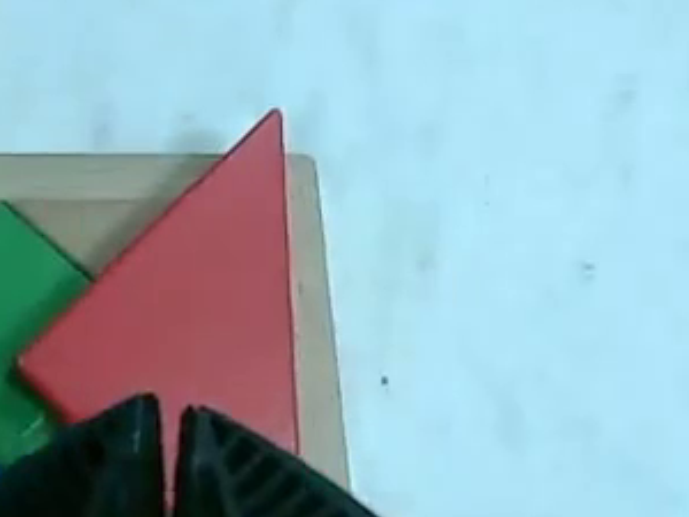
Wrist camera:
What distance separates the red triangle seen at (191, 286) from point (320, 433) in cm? 3.6
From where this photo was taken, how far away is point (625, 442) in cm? 20.5
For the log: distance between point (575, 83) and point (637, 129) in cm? 1.6
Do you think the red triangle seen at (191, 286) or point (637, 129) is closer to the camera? red triangle seen at (191, 286)
